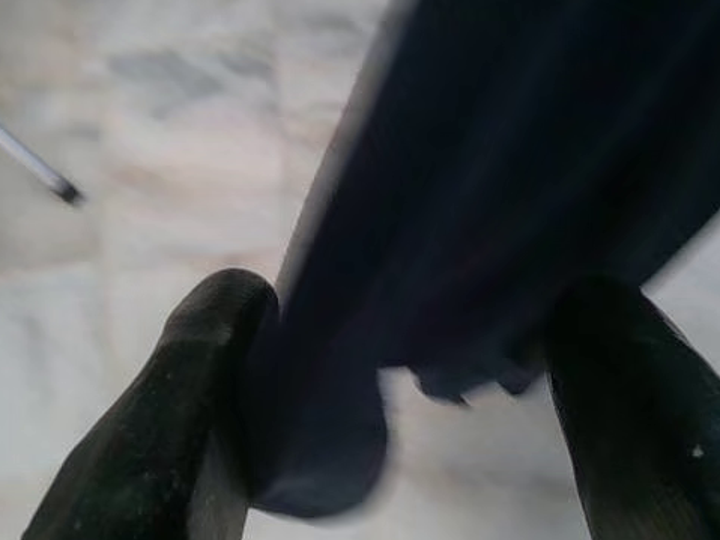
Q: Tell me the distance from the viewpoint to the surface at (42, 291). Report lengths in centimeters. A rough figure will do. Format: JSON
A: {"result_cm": 83}
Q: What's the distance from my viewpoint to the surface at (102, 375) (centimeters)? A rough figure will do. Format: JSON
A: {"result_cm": 79}
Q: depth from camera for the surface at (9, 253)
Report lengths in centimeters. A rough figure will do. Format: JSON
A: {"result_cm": 85}
